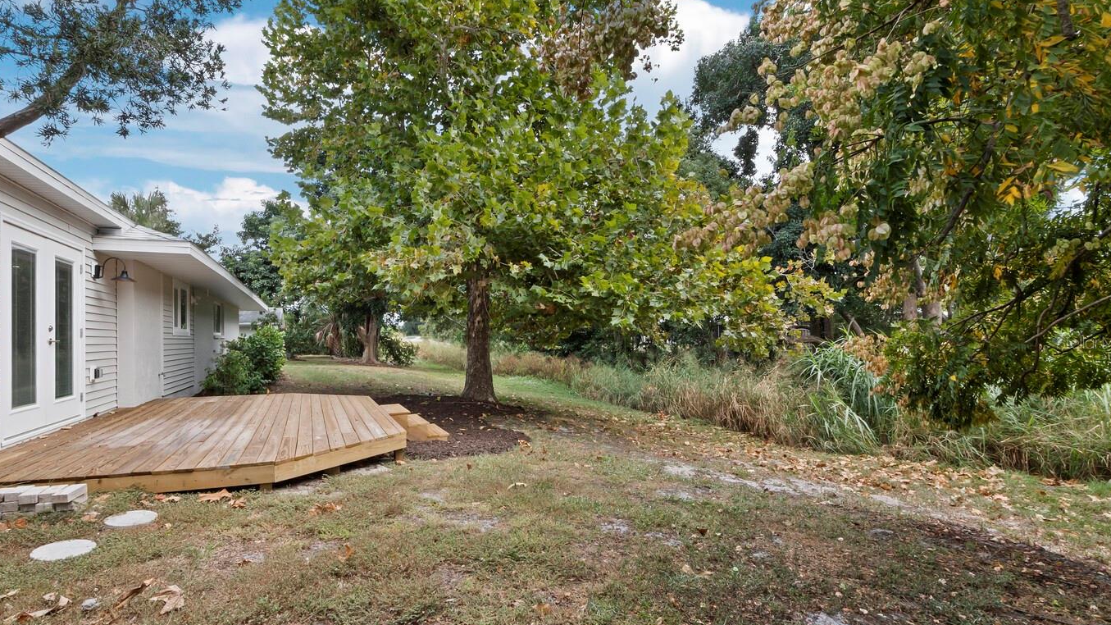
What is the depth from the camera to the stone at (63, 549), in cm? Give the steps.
Opposite edges: (29, 555), (96, 545)
Actual size parallel to the image plane ≈ 37.4 cm
Size in pixels = sqrt((96 - 29)^2 + (555 - 545)^2) = 68 px
Focal length ≈ 530 px
Depth = focal length * actual size / size in pixels = 530 * 37.4 / 68 = 291.5 cm
